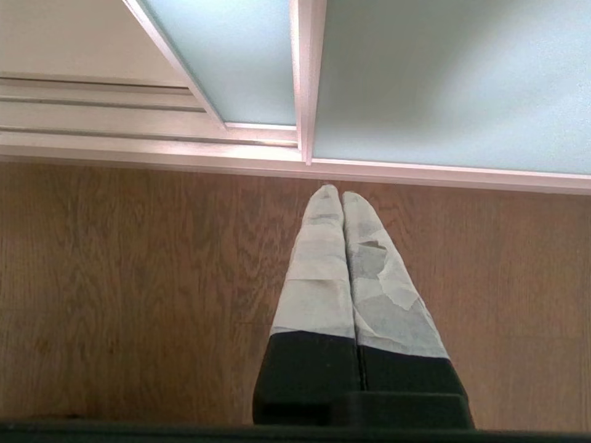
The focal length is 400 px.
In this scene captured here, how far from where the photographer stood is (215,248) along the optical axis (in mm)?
591

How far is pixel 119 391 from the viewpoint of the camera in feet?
1.90

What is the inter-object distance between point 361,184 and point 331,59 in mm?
352

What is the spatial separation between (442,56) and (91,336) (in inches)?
23.30

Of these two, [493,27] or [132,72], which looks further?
[132,72]

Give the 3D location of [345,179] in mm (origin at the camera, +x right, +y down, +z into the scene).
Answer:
(75, -65, 600)

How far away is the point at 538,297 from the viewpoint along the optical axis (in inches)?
23.34

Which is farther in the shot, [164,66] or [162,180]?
[162,180]

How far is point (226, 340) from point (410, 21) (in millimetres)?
496

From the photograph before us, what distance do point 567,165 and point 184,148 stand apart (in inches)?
20.20

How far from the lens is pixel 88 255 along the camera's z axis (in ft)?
1.94

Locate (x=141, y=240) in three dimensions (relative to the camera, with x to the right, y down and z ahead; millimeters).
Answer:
(-234, 29, 592)

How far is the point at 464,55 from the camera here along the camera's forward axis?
10.00 inches

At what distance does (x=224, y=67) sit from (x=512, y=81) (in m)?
0.24

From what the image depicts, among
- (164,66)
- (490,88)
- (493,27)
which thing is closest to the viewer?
(493,27)

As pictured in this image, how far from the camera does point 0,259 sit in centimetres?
59.1

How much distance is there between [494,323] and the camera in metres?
0.59

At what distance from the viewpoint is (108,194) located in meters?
0.59

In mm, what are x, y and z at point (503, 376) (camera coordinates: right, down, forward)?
(314, 234, 582)

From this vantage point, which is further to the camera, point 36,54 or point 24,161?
point 24,161

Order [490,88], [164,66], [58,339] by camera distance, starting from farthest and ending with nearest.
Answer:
[58,339] → [164,66] → [490,88]

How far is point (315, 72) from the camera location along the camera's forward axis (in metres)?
0.28

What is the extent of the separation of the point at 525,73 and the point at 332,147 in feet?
0.81
